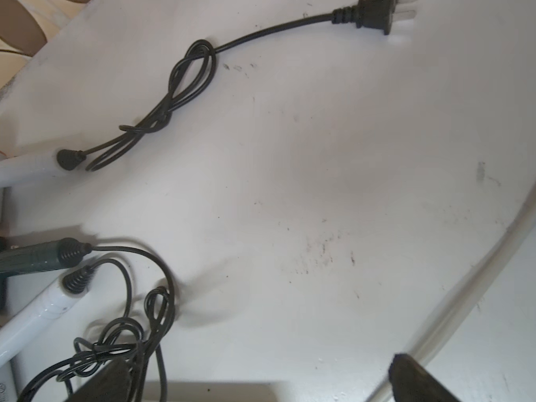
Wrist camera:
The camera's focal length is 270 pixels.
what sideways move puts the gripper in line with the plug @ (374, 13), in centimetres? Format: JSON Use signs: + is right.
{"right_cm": 8}
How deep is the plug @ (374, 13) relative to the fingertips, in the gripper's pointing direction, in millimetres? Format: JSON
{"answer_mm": 174}
